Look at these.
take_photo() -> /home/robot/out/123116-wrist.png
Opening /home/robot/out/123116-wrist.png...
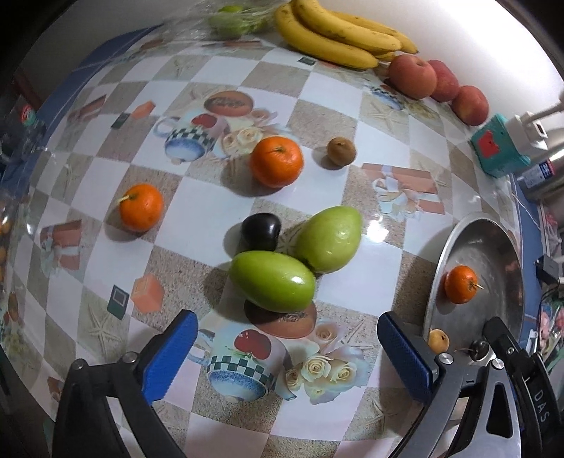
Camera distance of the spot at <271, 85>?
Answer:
Maybe 18.7cm.
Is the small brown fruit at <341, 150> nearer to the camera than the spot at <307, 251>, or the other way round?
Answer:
The spot at <307, 251>, I think.
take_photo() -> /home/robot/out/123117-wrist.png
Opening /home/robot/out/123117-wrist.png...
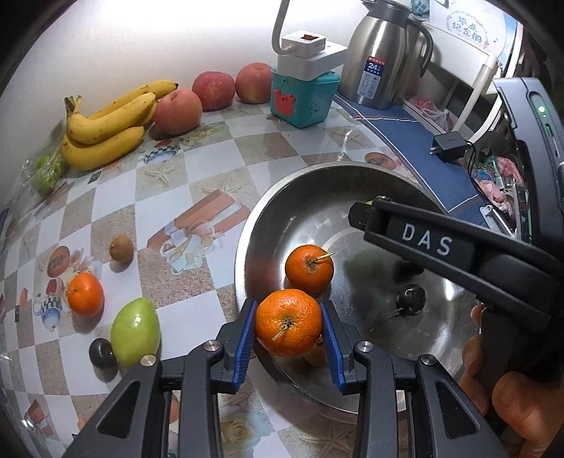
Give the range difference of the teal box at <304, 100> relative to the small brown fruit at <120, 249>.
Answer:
8.9cm farther.
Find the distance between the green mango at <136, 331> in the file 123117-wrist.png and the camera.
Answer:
I'd say 11.3cm.
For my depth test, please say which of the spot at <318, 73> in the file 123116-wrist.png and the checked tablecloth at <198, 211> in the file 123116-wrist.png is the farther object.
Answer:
It's the spot at <318, 73> in the file 123116-wrist.png.
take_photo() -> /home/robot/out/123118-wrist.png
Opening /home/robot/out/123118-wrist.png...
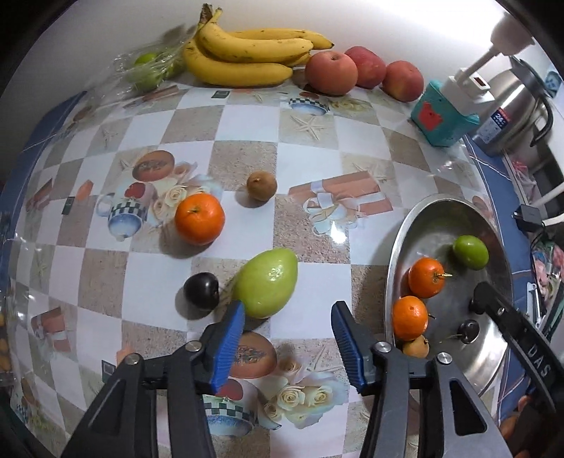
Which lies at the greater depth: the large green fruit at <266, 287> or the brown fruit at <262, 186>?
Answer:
The brown fruit, by depth.
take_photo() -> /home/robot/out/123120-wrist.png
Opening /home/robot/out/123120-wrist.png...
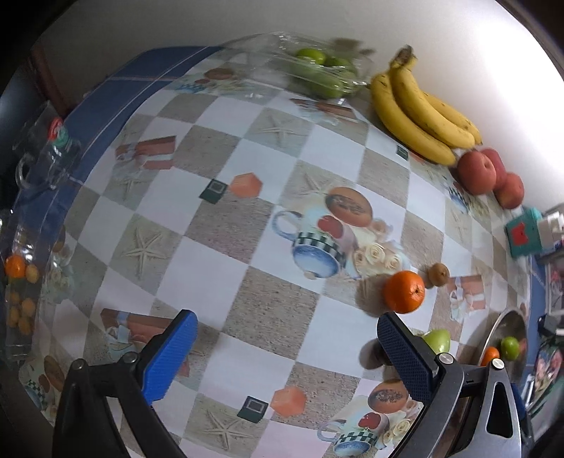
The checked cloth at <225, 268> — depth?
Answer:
Maybe 17.9cm.
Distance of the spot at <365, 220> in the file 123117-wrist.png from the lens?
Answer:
The spot at <365, 220> in the file 123117-wrist.png sits about 13.7cm away.
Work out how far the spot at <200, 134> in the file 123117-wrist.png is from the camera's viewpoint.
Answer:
Maybe 25.5cm.
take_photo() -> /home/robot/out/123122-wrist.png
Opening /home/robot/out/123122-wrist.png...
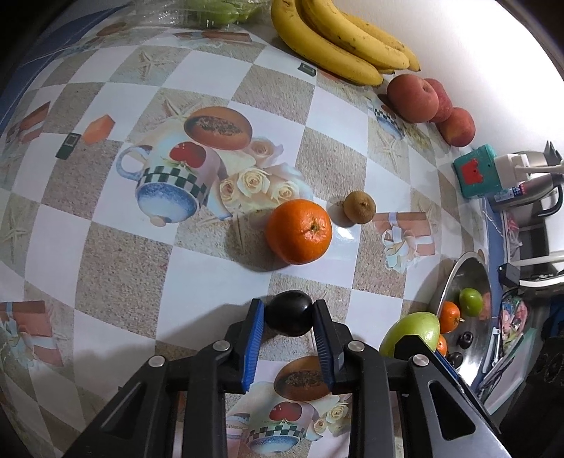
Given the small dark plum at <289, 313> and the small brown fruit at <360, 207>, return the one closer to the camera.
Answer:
Going with the small dark plum.
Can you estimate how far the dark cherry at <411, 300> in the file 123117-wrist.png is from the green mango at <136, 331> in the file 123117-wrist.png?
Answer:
I'd say 21.1cm.
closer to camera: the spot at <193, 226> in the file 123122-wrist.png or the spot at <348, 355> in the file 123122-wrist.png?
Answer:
The nearer one is the spot at <348, 355> in the file 123122-wrist.png.
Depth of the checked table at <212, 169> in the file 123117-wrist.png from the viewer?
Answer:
I'd say 22.2cm.
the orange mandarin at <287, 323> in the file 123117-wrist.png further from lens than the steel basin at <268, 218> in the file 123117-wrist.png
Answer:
No
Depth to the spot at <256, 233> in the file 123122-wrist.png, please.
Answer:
14.1cm.
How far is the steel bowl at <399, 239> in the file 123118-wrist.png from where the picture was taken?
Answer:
The steel bowl at <399, 239> in the file 123118-wrist.png sits about 15.5cm away.
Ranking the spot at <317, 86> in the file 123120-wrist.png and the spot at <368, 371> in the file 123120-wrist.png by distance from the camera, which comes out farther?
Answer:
That would be the spot at <317, 86> in the file 123120-wrist.png.
